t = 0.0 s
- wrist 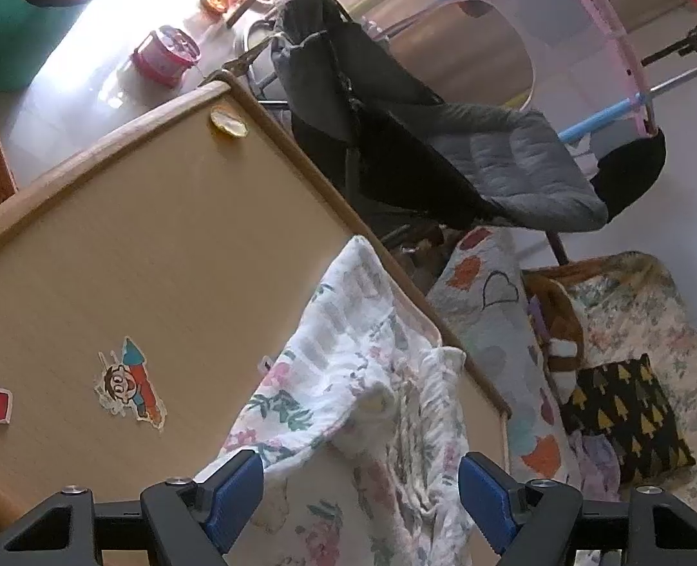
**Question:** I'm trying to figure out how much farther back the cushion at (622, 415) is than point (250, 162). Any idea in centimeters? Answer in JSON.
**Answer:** {"value_cm": 79.7}

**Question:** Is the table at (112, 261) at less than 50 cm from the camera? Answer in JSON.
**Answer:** {"value": true}

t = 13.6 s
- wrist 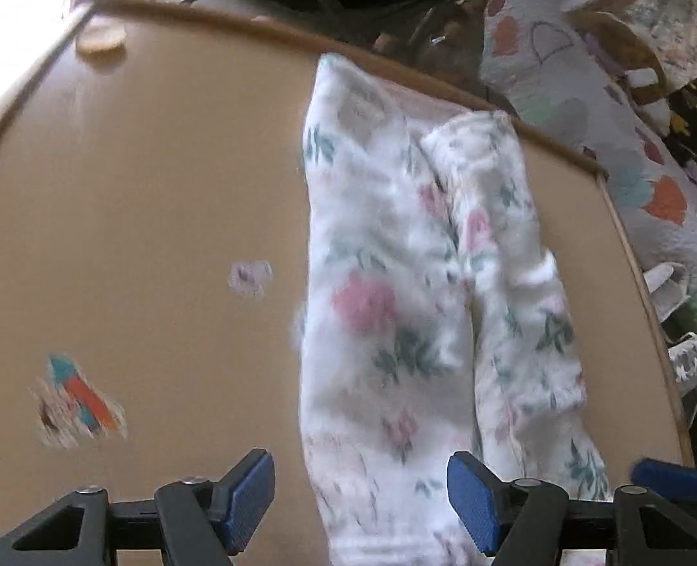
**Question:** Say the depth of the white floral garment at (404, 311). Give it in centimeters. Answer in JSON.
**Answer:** {"value_cm": 20.9}

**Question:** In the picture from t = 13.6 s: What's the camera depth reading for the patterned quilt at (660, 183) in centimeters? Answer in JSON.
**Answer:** {"value_cm": 75.5}

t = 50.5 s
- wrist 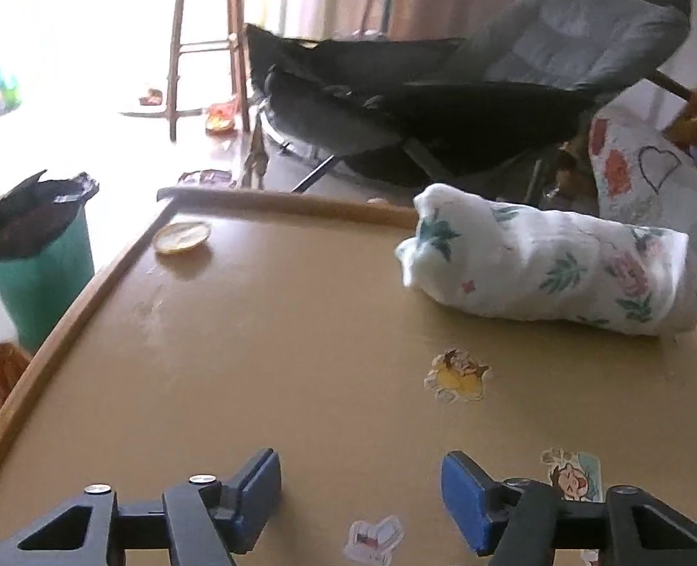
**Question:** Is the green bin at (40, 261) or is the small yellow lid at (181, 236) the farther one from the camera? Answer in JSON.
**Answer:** {"value": "green bin"}

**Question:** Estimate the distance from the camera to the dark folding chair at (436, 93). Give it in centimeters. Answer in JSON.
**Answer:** {"value_cm": 62.8}

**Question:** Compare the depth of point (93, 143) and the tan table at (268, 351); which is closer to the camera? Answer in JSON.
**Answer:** {"value": "tan table at (268, 351)"}

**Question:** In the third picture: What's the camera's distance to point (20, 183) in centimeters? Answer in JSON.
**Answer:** {"value_cm": 79.7}

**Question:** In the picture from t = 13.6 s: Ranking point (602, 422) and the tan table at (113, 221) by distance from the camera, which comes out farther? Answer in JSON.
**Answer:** {"value": "point (602, 422)"}

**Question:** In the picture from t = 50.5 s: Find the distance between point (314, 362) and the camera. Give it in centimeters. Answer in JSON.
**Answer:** {"value_cm": 21.1}

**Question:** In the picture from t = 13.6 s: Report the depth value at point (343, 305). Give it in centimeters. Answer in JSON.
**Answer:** {"value_cm": 19.9}

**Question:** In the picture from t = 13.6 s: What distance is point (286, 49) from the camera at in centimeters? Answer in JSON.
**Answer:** {"value_cm": 32.2}

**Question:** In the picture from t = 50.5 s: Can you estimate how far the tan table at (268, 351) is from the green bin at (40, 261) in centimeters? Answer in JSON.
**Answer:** {"value_cm": 66.4}

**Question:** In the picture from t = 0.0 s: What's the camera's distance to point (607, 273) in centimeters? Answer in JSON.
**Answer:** {"value_cm": 152.5}

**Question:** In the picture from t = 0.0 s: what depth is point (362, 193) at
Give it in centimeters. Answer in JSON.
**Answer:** {"value_cm": 89.3}

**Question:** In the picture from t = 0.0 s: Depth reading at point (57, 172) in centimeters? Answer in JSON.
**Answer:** {"value_cm": 19.9}

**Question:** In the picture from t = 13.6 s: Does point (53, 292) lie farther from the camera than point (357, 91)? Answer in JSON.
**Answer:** {"value": false}

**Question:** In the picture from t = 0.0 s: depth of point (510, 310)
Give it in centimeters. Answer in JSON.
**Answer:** {"value_cm": 114.0}

